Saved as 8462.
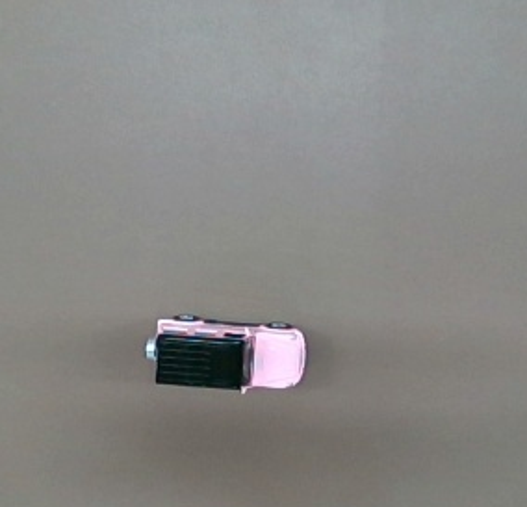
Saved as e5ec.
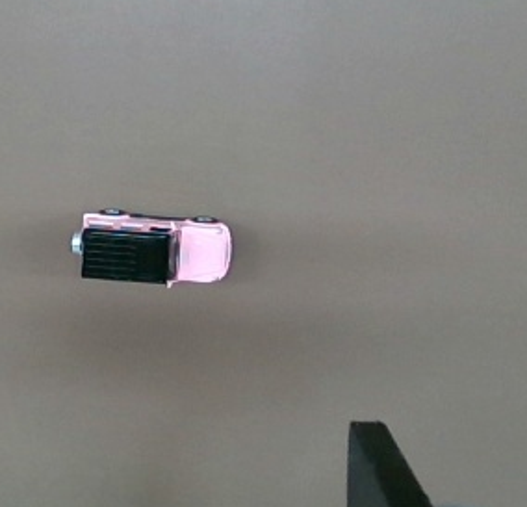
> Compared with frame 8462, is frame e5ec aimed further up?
no
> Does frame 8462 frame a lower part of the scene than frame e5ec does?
no
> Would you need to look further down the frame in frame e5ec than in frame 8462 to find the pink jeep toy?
no
